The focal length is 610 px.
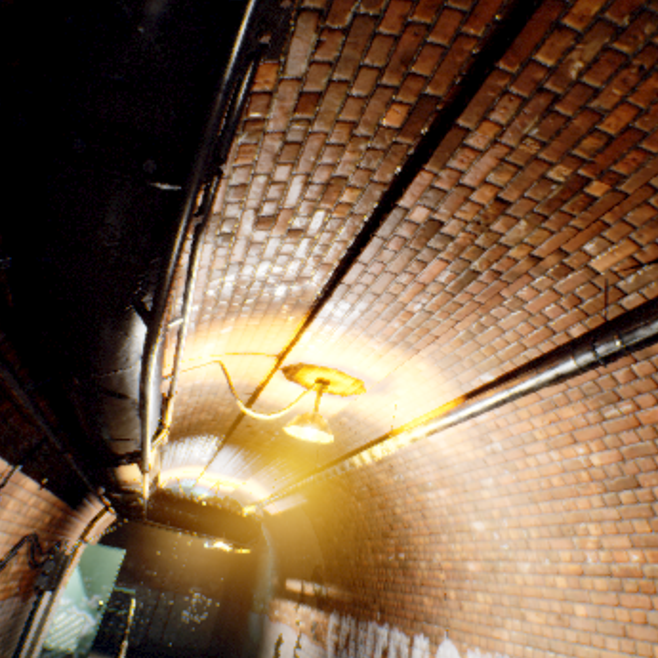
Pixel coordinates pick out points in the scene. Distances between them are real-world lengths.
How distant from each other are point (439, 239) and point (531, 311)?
0.93 m

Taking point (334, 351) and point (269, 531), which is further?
point (269, 531)

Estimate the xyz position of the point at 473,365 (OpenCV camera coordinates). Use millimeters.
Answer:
(1079, 253, 4429)

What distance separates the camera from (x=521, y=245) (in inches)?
114

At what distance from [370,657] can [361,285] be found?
6.74m

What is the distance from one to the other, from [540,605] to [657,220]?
3685mm

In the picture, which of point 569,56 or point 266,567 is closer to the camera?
point 569,56

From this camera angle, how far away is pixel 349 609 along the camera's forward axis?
9.77m

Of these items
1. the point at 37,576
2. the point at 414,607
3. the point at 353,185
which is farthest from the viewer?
the point at 37,576

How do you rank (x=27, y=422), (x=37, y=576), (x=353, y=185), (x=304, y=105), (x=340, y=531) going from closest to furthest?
(x=304, y=105) < (x=353, y=185) < (x=27, y=422) < (x=37, y=576) < (x=340, y=531)

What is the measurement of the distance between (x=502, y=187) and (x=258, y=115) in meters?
1.06

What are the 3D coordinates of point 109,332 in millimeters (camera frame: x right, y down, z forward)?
(-636, 3, 1861)

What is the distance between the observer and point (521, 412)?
444 centimetres

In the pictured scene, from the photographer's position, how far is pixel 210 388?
647 cm

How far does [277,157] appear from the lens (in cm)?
259

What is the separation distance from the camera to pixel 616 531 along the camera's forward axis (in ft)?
13.4

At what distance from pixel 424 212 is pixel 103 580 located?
12.5m

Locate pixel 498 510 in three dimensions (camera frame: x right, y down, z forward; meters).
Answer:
(1.52, 1.58, 5.41)

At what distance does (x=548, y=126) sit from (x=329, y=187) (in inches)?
43.3

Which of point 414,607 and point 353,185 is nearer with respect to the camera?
point 353,185

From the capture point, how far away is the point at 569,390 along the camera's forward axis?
153 inches

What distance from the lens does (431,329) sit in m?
4.01

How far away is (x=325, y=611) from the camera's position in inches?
435
